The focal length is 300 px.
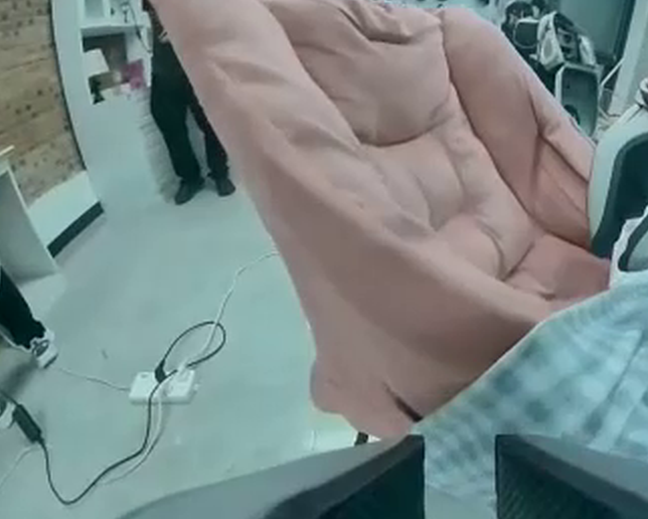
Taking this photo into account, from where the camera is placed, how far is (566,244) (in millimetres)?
449

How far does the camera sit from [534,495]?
59 mm

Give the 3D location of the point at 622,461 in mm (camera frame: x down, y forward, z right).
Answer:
(56, 43, 73)

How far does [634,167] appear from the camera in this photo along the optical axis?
13.1 centimetres

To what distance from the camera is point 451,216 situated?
0.455 m

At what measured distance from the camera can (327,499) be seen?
64 millimetres

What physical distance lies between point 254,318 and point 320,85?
37.08 inches

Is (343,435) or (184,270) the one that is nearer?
(343,435)

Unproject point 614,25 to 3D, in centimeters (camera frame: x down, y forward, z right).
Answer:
(-253.6, 164.3, 252.8)

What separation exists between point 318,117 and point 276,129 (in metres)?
0.029

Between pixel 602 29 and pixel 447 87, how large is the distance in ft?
10.978

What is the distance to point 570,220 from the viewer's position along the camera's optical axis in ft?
1.431

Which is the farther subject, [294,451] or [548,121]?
[294,451]

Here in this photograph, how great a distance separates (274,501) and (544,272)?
552mm

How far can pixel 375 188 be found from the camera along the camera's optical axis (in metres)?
0.174

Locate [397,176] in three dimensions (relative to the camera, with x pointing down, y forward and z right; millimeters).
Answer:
(-110, 383, 90)

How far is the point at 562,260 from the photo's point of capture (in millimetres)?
436

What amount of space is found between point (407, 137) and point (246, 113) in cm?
32.2

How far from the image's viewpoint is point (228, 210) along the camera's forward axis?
1947 millimetres

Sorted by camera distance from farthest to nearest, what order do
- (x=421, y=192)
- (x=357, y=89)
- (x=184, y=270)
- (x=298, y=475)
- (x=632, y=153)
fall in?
(x=184, y=270), (x=421, y=192), (x=357, y=89), (x=632, y=153), (x=298, y=475)

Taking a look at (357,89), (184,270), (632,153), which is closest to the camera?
(632,153)

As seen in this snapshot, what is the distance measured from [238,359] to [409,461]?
3.272ft
